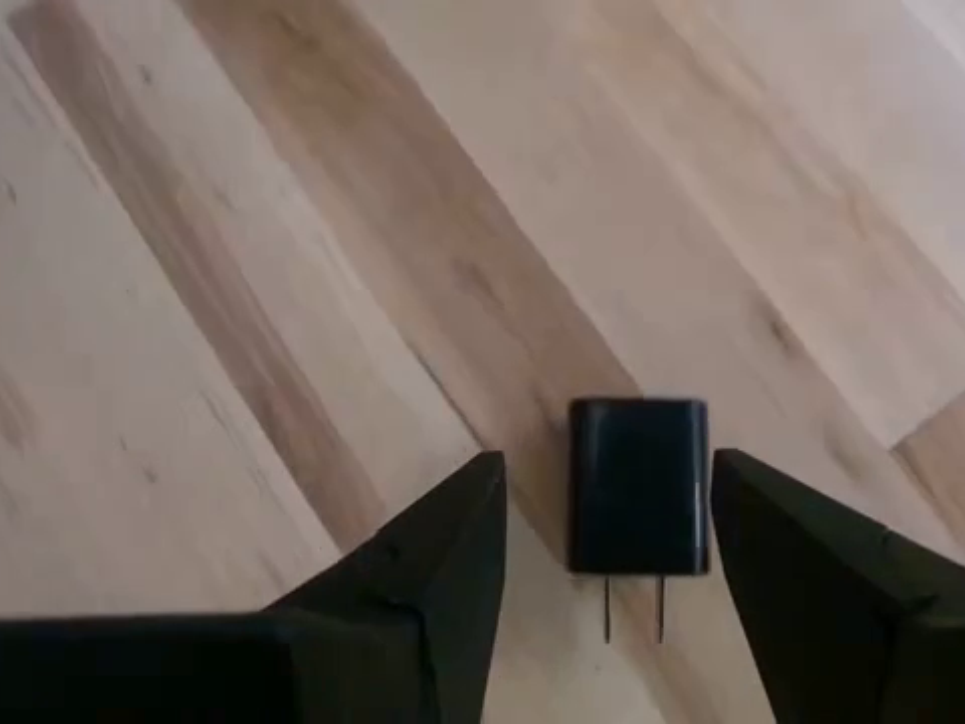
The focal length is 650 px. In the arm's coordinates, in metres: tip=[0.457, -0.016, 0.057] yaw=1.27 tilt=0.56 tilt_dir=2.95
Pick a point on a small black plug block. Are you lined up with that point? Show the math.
Small black plug block: at (638, 483)
Where the gripper would land: (622, 479)
Gap right in the picture ≈ 0.003 m
Gap up in the picture ≈ -0.001 m
Picture right, in the arm's axes = (cos(yaw), sin(yaw)) = (cos(1.27), sin(1.27)) = (0.296, 0.955)
Picture up, in the arm's axes = (-sin(yaw), cos(yaw)) = (-0.955, 0.296)
Move = gap right * picture right + gap up * picture up = 0.003 * (0.296, 0.955) + (-0.001) * (-0.955, 0.296) = (0.002, 0.003) m
New position = tip + move = (0.457, -0.016) + (0.002, 0.003) = (0.459, -0.013) m
Length of the move = sqrt(0.002^2 + 0.003^2) = 0.004 m
Lined up (within 0.02 m)? 0.004 < 0.02, so yes
